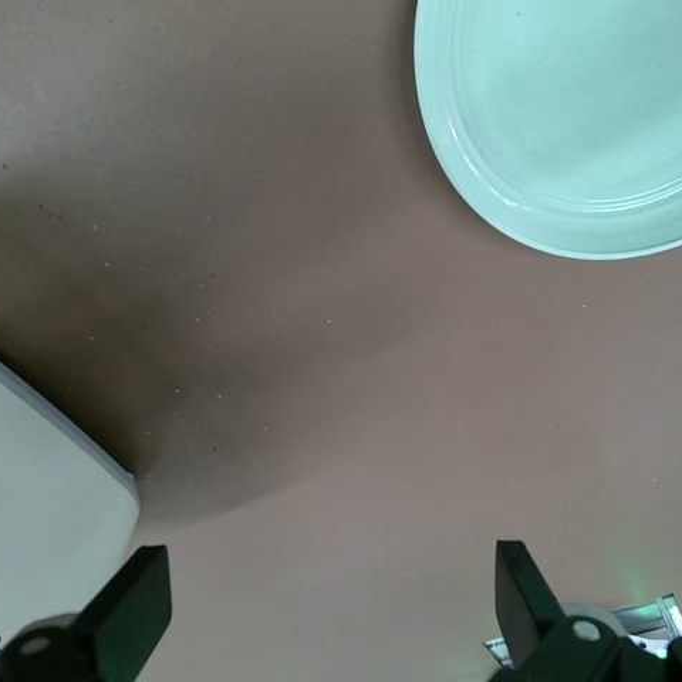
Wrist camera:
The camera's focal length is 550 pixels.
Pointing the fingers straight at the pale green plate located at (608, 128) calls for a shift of 122 mm right and 156 mm up.
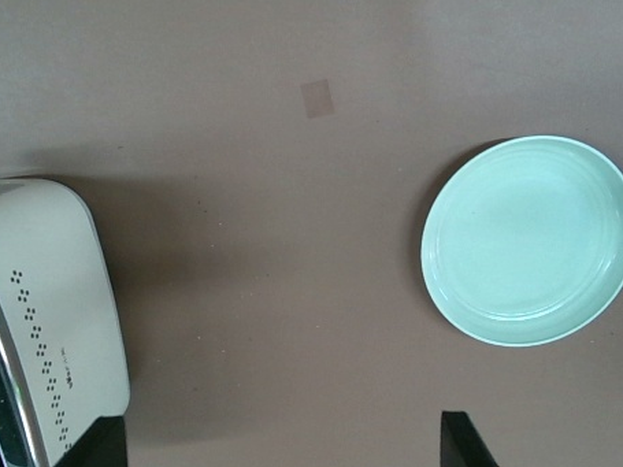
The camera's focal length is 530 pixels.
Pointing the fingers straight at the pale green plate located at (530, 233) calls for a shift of 204 mm right and 26 mm up.
